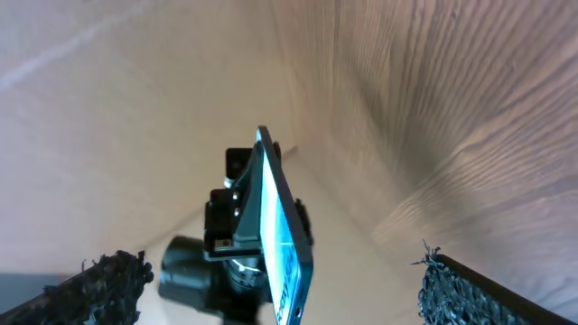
Depth to the phone, please.
A. 343 millimetres
B. 164 millimetres
B
Is the robot's tool lined up with the phone, allowing 30 millimetres of error?
A. No
B. Yes
A
